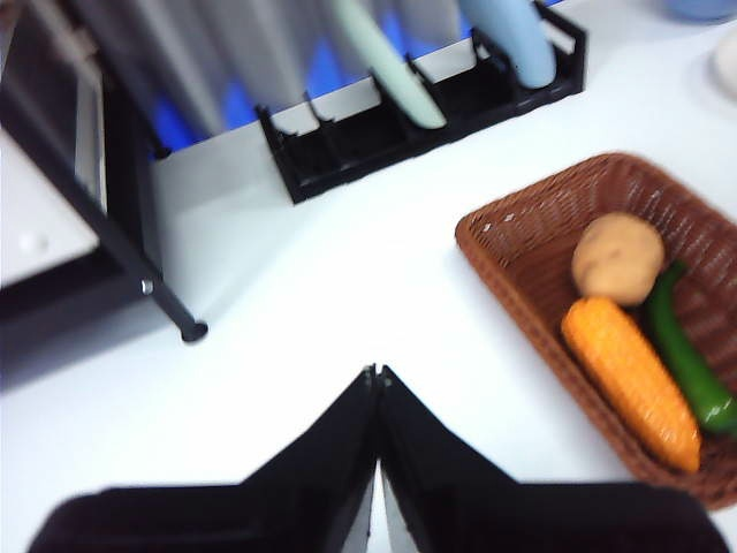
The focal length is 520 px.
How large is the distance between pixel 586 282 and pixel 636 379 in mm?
89

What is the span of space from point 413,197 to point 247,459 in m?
0.337

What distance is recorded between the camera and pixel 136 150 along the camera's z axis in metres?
0.605

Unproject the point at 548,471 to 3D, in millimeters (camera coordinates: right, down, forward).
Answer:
(128, 145, 392)

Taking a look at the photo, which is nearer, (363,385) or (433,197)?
(363,385)

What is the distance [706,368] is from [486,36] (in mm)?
459

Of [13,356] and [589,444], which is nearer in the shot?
[589,444]

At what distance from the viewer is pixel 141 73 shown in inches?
27.77

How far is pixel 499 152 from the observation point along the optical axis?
633 millimetres

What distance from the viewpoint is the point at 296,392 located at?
1.577 feet

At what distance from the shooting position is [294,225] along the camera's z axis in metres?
0.626

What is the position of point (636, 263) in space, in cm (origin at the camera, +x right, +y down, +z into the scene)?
(20.3, -1.1, 41.2)

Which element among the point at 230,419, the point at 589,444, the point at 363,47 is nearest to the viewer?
the point at 589,444

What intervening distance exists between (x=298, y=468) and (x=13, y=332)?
1.559 ft

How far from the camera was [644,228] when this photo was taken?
0.437m

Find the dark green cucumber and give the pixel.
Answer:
[688, 361]

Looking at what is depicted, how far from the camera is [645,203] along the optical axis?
48.5 cm

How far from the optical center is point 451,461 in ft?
0.274

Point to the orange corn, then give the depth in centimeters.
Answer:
(630, 381), 36.1 centimeters
